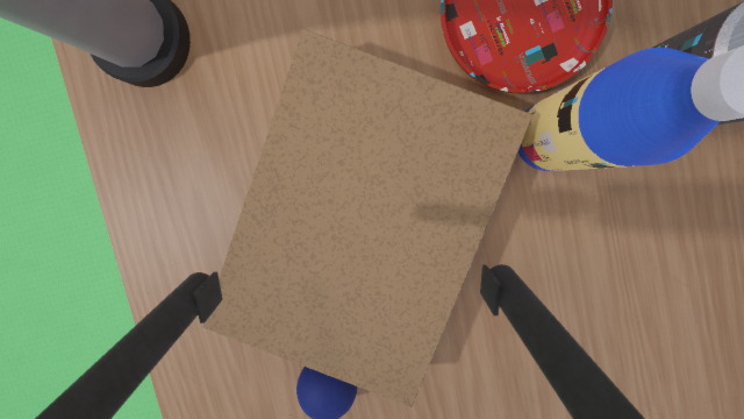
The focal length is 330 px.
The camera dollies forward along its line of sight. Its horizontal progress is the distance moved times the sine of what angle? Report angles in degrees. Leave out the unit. 5
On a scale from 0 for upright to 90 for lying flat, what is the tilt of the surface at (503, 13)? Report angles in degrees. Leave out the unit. 90
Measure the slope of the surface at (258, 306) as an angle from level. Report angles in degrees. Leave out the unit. 0
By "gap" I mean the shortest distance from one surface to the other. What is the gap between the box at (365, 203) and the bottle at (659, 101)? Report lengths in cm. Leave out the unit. 1.1
